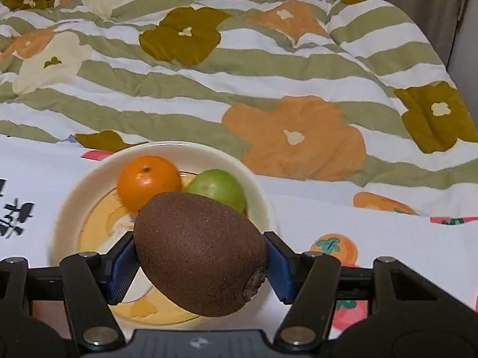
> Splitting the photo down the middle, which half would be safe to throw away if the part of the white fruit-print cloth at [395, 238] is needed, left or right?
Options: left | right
left
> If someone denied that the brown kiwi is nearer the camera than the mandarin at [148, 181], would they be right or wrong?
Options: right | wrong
wrong
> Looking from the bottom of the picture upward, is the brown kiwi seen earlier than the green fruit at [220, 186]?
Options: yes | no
yes
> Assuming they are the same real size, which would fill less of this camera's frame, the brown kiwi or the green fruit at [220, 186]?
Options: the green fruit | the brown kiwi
the green fruit
